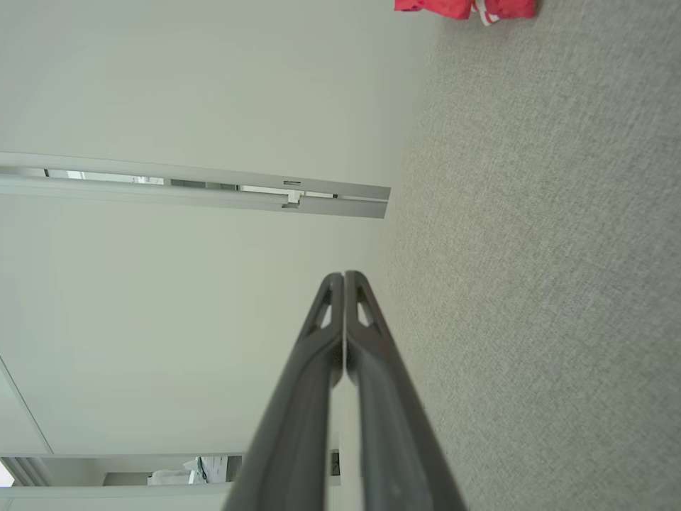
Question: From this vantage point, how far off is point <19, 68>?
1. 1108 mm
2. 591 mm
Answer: 2

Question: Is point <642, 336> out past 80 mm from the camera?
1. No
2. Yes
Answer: 2

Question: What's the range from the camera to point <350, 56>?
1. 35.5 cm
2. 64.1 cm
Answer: 2

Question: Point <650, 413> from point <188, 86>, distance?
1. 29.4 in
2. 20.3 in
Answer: 1

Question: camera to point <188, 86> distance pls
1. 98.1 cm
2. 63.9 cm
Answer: 2

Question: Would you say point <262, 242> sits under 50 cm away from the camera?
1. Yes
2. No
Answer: 2

